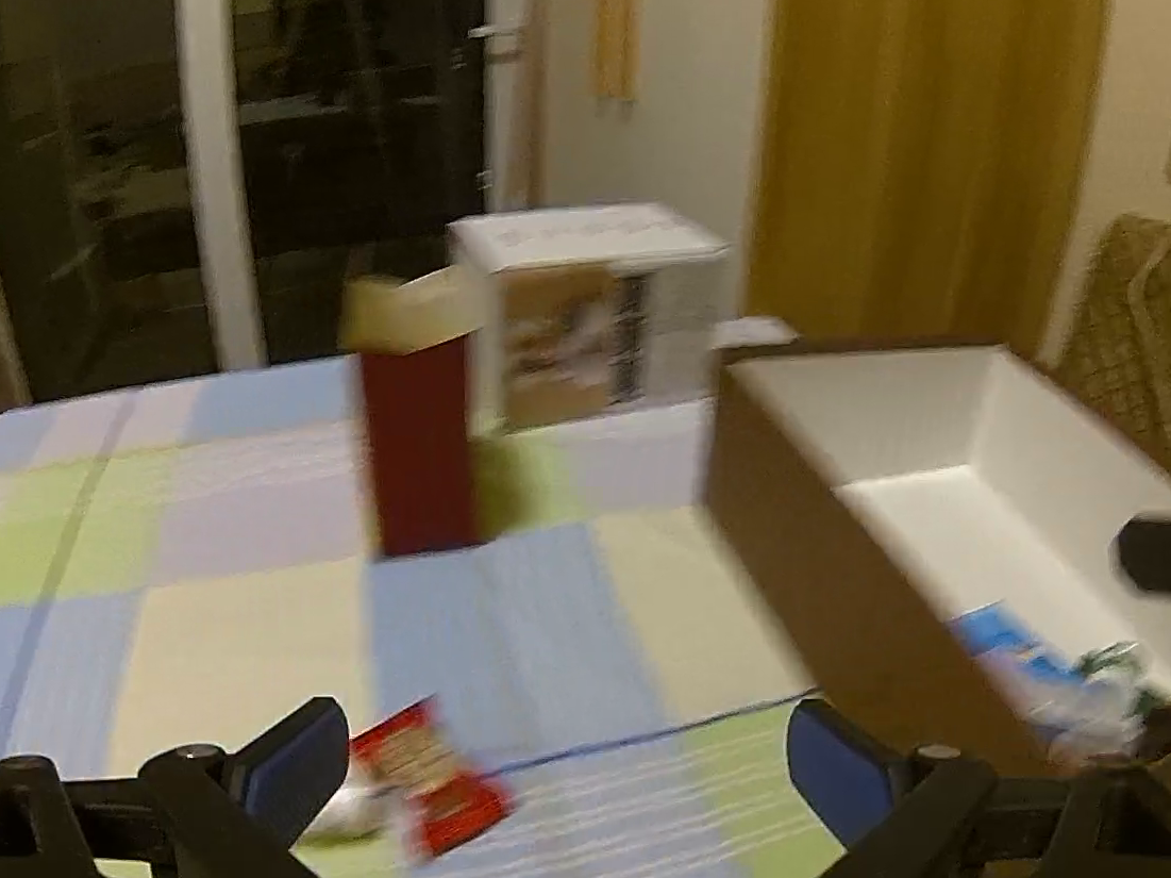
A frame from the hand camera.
Before I pick it up, is the tall dark red paper box at pixel column 412, row 394 wider than 97 millimetres? True or false?
=> False.
Which is nearest the camera out of the tall dark red paper box at pixel column 412, row 394 and the red snack packet at pixel column 453, row 802?
=> The red snack packet.
